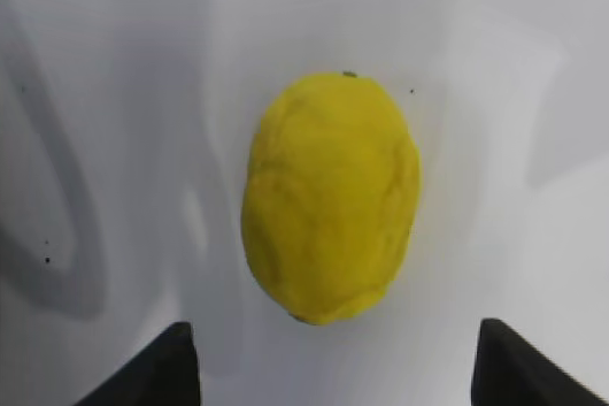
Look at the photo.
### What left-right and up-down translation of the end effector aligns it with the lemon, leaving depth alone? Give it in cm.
right 0.1, then up 2.5

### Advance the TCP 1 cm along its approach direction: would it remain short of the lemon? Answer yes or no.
yes

